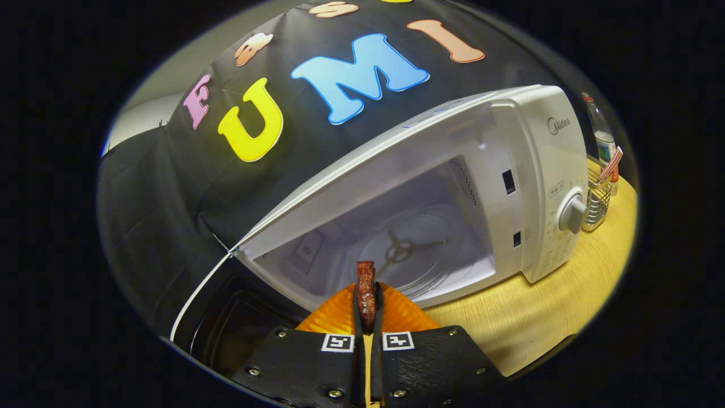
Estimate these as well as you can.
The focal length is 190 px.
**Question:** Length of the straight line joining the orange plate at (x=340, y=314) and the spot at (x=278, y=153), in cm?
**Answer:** The straight-line distance between the orange plate at (x=340, y=314) and the spot at (x=278, y=153) is 60.9 cm.

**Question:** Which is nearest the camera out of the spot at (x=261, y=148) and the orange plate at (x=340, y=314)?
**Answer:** Looking at the spot at (x=261, y=148) and the orange plate at (x=340, y=314), the camera sits closer to the orange plate at (x=340, y=314).

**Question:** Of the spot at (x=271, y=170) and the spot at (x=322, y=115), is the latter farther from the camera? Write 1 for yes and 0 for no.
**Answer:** 0

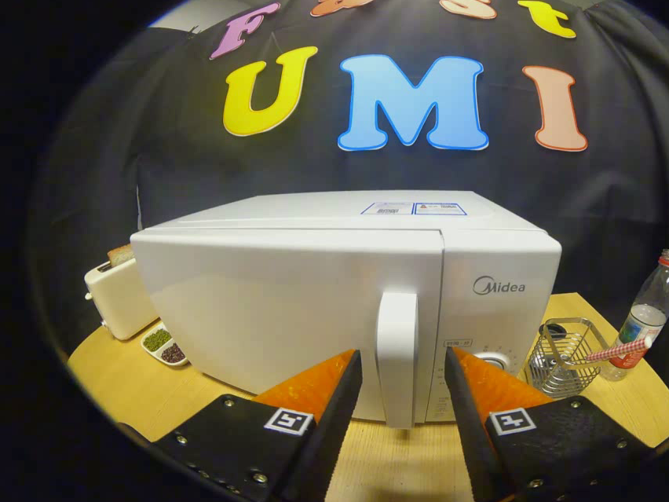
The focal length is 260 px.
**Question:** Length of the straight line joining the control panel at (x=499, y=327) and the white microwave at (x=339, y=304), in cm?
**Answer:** The straight-line distance between the control panel at (x=499, y=327) and the white microwave at (x=339, y=304) is 9.6 cm.

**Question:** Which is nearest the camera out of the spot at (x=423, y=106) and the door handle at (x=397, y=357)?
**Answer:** Looking at the spot at (x=423, y=106) and the door handle at (x=397, y=357), the camera sits closer to the door handle at (x=397, y=357).

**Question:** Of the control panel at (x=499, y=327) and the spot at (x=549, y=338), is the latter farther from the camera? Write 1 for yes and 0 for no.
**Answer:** 1

